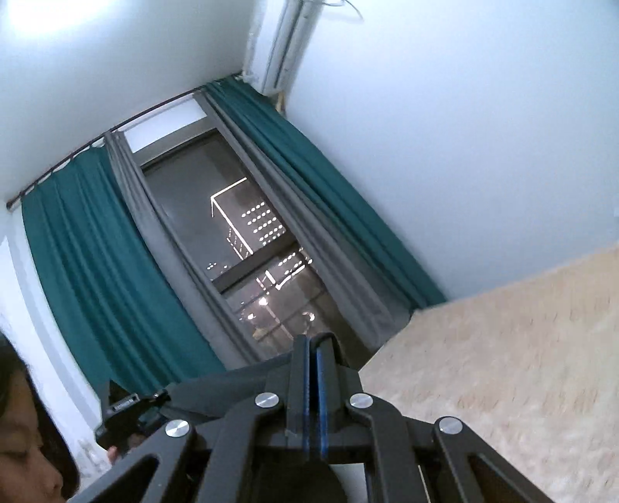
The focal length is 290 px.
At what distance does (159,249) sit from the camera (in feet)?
4.227

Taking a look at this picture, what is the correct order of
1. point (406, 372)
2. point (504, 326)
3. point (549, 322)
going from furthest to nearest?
point (406, 372) > point (504, 326) > point (549, 322)

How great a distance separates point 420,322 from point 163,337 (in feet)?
4.325

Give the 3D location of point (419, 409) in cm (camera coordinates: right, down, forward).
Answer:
(34.2, 45.8, 81.7)

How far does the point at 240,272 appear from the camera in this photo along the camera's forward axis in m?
1.591

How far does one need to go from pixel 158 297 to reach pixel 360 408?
144.8 cm

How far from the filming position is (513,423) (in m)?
0.477

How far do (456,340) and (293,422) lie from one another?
1.145 metres

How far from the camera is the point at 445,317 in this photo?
1.289m

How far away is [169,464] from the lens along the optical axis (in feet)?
0.139

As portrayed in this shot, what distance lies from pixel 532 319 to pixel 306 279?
124.5cm

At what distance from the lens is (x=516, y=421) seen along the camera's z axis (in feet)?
1.552

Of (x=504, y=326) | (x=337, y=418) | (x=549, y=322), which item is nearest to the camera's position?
(x=337, y=418)

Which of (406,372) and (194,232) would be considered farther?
(194,232)

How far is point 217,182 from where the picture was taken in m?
1.649

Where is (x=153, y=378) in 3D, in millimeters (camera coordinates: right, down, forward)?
(-779, 527, 1153)

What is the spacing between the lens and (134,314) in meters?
1.206

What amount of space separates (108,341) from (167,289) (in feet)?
1.398

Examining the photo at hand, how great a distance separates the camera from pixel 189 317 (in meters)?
1.312

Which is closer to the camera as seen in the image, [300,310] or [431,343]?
[431,343]

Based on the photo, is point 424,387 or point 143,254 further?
point 143,254

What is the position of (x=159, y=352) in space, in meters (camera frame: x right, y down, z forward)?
(-0.757, 0.405, 1.210)

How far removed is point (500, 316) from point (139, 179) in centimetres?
182.7
